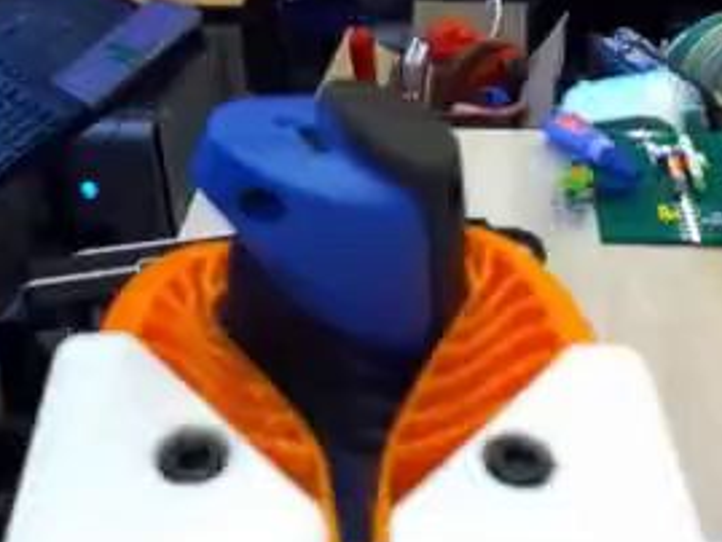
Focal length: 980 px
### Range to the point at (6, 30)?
109.7 centimeters

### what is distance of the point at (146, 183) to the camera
162.3 centimeters

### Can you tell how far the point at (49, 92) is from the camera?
101.0 centimeters

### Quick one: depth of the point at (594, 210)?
85.7 centimeters

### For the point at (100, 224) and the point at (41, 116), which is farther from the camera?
the point at (100, 224)

